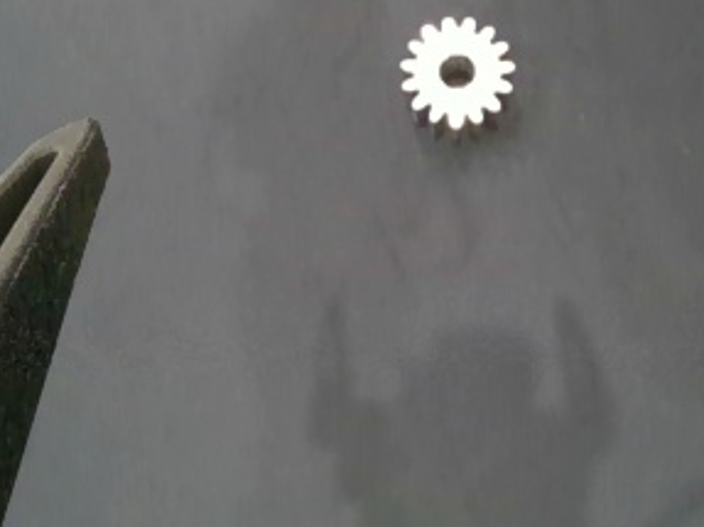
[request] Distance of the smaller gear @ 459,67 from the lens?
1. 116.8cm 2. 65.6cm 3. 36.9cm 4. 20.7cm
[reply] 3.
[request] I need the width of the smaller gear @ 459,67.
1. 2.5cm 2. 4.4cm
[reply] 2.
